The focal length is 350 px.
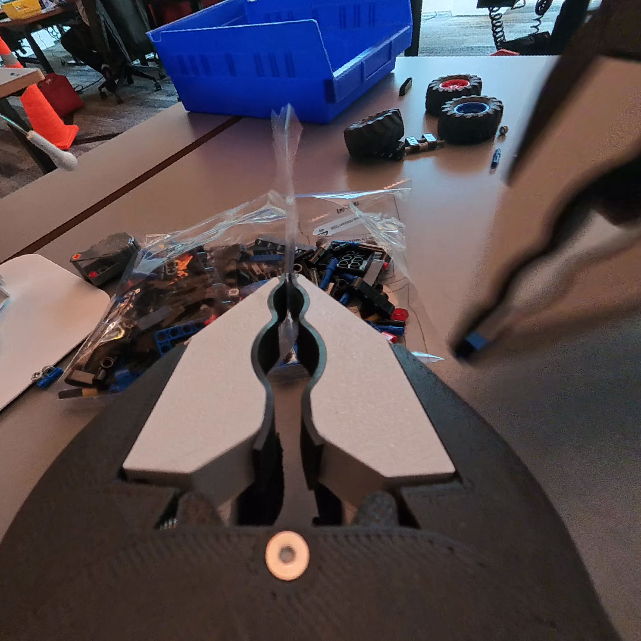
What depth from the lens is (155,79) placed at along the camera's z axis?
3.13 m

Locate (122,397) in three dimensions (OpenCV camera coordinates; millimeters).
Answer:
(-45, 18, 75)

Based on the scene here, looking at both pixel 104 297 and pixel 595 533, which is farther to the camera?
pixel 104 297

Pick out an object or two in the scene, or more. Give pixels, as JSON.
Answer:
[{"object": "clear bag", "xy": [235, 286]}]

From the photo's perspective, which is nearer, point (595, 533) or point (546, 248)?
point (546, 248)

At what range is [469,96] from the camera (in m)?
0.36

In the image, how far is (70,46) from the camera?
305.7 cm

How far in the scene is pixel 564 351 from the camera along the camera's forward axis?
19.8 cm

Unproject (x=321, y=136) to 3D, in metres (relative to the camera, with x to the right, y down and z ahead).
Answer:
(-0.001, -0.216, 0.404)

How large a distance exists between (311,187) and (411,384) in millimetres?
289

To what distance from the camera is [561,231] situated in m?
0.12

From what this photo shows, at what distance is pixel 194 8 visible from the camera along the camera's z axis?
73.20 inches

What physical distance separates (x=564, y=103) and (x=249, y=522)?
0.20m

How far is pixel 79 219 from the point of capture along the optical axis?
1.155 feet

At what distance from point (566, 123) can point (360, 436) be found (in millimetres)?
120

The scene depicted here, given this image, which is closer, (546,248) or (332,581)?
(332,581)

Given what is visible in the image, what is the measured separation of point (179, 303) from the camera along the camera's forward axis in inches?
8.72

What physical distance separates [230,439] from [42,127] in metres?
3.43
